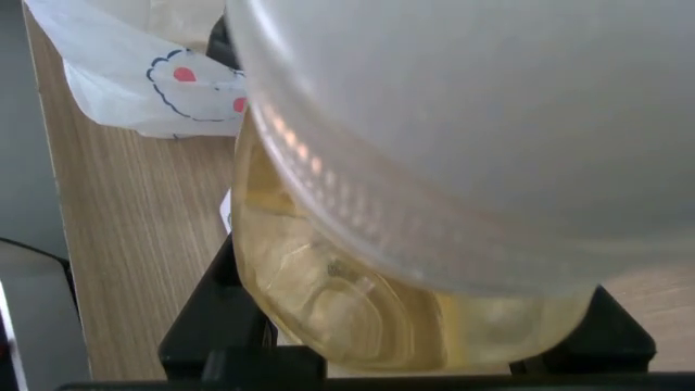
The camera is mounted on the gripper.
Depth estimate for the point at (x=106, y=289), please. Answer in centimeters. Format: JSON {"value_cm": 23.7}
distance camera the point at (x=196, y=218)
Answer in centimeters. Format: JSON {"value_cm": 28.5}
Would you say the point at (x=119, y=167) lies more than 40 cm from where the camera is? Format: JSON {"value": false}
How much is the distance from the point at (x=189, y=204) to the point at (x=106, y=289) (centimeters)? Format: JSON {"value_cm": 8.3}
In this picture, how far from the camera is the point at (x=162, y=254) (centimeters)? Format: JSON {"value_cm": 26.1}
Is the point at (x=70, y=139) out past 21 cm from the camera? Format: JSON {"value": true}
